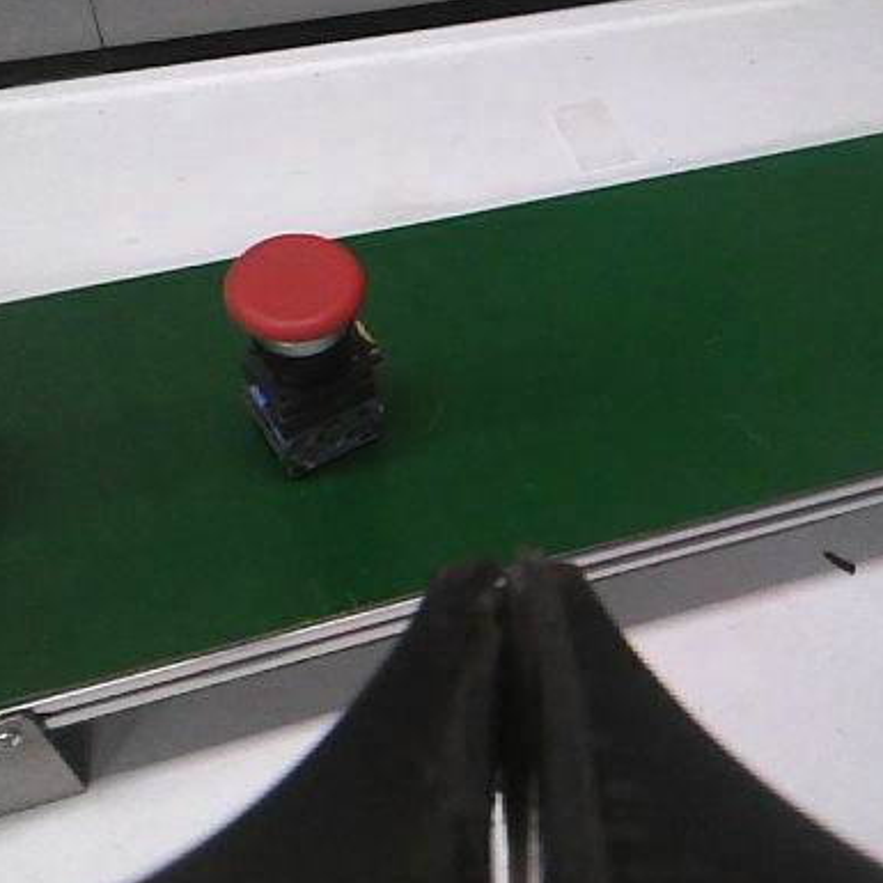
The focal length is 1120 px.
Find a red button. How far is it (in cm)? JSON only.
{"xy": [297, 287], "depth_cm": 31.5}
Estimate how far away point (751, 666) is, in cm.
40.3
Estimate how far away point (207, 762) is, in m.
0.375
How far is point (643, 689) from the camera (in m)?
0.090
